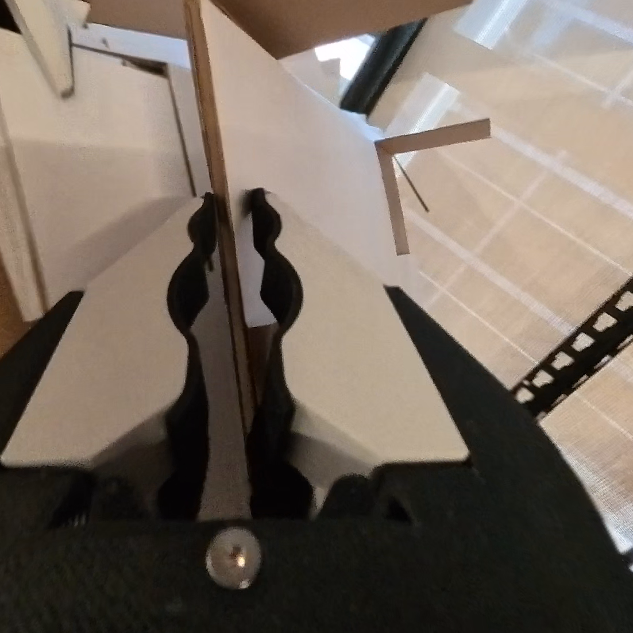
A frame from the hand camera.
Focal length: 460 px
Input: how far away is the spot at 393,210 from the camera in this shot
Output: Depth: 33.9 centimeters.
Input: Say the depth of the spot at 513,509.
Output: Estimated at 6.8 centimeters.
Input: The spot at 557,412 is how far from the camera?
Output: Looks like 59.6 centimeters.
Input: What distance separates the spot at 333,130 from the camera?
Output: Estimated at 24.2 centimeters.
